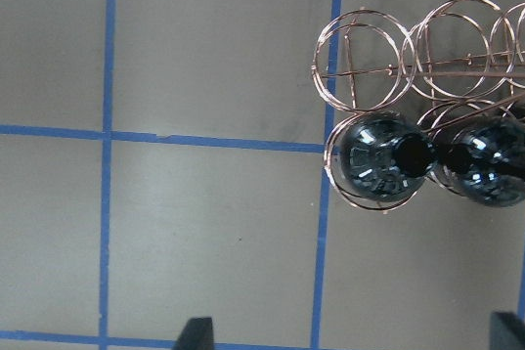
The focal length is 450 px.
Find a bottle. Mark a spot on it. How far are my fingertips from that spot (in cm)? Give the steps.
Where the fingertips would meet: pixel (349, 324), depth ≈ 16.0 cm
Bottle: pixel (387, 156), depth ≈ 25.6 cm
Ahead = object depth − fingertip depth = 25.6 − 16.0 = 9.6 cm
Right of the fingertips ≈ 2.8 cm
Down from the fingertips ≈ -5.9 cm
Straight-line distance = √(ahead² + right² + down²) = √(9.6² + 2.8² + (-5.9)²) = 11.6 cm
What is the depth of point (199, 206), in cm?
50.6
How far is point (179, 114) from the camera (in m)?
0.496
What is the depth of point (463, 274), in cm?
51.8
